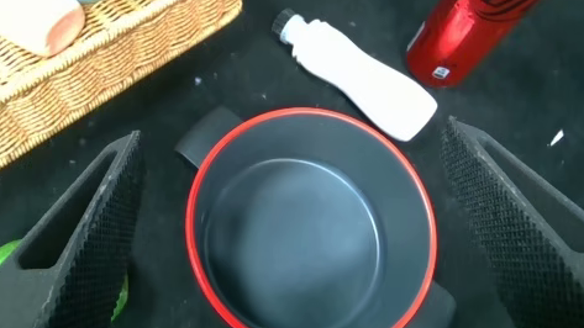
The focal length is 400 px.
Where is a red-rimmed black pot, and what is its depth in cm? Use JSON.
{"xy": [311, 226], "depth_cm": 29.6}
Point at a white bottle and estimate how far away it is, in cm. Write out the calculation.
Position in the image: (394, 100)
Opposite edges: (282, 13), (424, 126)
Apparent size = sqrt((424 - 282)^2 + (126 - 13)^2) = 181 px
Actual size: about 14.9 cm
Distance from the camera = focal length * actual size / apparent size = 400 * 14.9 / 181 = 32.9 cm
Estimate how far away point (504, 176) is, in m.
0.094
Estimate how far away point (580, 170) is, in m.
0.343
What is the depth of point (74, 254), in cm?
7.5
